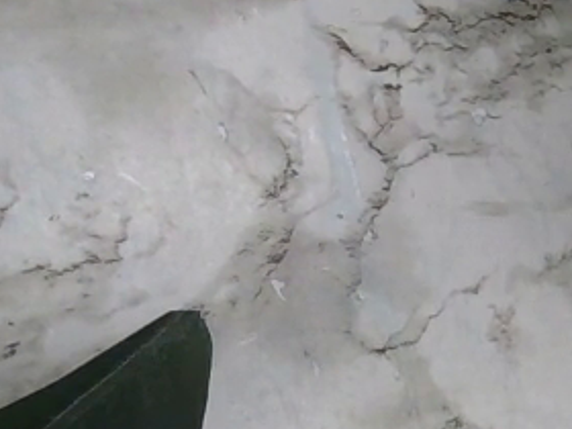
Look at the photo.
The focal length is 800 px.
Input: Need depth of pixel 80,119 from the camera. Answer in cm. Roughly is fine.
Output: 21
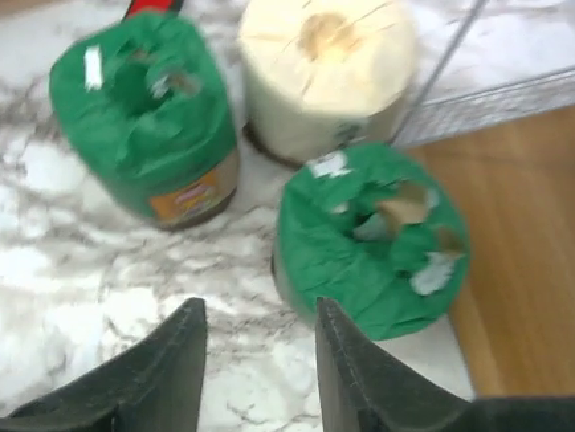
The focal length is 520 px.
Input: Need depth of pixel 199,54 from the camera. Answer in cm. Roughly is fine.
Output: 32
